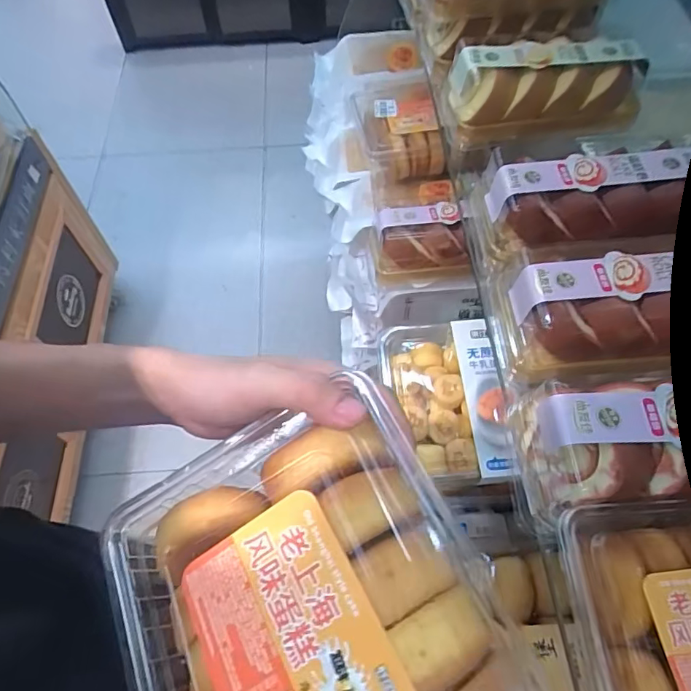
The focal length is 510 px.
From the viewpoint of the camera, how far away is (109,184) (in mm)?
1715

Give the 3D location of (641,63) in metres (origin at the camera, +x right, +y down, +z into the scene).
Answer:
(0.321, -0.306, 0.555)

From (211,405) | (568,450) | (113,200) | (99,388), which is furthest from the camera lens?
(113,200)

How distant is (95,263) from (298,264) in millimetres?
591

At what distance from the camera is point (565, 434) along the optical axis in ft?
1.130

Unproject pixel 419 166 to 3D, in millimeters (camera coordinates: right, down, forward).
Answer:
(102, -247, 708)

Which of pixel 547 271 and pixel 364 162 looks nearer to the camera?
pixel 547 271

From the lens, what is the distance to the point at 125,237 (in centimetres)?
165.6

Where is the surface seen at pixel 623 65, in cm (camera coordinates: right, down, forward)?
(30.1, -30.3, 55.4)

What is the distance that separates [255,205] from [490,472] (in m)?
1.432

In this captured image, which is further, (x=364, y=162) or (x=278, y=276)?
(x=278, y=276)

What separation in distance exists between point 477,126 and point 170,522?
517 millimetres

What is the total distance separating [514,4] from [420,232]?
0.947 feet

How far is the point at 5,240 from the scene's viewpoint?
100.2 cm

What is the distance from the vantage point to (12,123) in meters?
1.063

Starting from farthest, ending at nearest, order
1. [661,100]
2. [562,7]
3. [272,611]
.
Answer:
[661,100]
[562,7]
[272,611]

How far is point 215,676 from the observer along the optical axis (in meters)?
0.202

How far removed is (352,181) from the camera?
2.506 ft

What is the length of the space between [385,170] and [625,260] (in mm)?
395

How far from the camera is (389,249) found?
62.5cm

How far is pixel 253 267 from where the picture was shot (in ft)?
5.464

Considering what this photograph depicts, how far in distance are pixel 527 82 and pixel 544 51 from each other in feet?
0.131

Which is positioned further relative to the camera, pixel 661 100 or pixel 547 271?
pixel 661 100
